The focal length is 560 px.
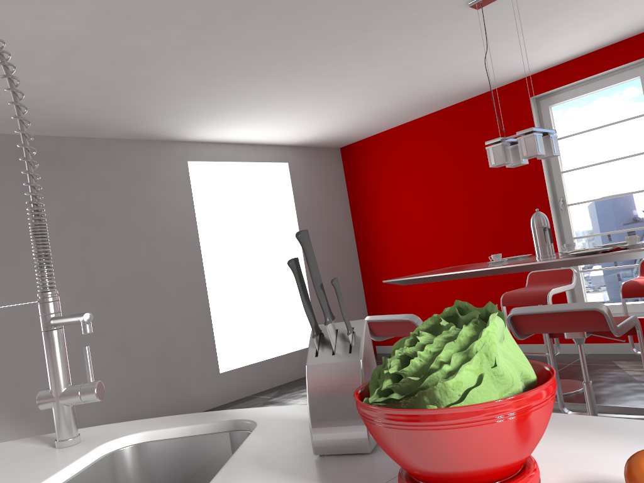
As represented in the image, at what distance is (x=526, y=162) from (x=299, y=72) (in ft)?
5.79

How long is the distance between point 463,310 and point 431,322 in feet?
0.15

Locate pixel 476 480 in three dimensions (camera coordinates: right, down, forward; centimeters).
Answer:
(16, 25, 57)

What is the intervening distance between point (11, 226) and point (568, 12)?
4.39m

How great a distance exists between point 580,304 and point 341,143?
489cm

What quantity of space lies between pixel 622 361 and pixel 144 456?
14.6 feet

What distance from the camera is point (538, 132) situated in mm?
3174

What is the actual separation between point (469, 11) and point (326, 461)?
3.40 metres

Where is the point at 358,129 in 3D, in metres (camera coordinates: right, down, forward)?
(0.40, -1.25, 6.19)

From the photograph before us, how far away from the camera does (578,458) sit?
658 mm

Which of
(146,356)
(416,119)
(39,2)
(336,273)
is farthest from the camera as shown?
(336,273)

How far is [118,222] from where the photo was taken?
4.94 m

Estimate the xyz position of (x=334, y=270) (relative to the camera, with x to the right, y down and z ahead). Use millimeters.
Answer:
(154, 342, 6657)

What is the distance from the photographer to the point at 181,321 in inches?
205

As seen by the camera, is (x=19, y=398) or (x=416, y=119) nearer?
(x=19, y=398)

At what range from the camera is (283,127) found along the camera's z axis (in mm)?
5598

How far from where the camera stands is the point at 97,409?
4.59 metres

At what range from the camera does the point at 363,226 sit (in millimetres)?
6853

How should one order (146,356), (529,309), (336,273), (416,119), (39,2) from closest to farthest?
(529,309) → (39,2) → (146,356) → (416,119) → (336,273)

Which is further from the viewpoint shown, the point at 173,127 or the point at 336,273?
the point at 336,273

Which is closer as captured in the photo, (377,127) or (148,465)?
(148,465)

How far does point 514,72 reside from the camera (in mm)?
4998

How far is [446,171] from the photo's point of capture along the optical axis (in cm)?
593
